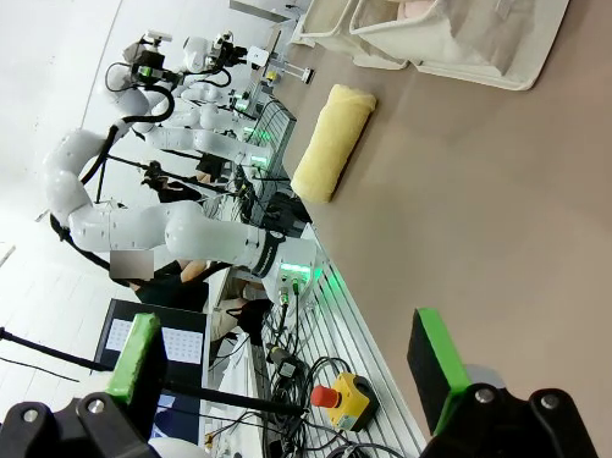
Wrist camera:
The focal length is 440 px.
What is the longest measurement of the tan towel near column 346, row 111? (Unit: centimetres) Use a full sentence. The object referred to as the tan towel near column 346, row 111 is roughly 21.1 centimetres long.
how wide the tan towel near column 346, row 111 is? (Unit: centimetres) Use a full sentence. The width of the tan towel near column 346, row 111 is 7.0 centimetres.
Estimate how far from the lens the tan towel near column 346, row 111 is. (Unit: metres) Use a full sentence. The camera is separated from the tan towel near column 346, row 111 by 0.726 metres.
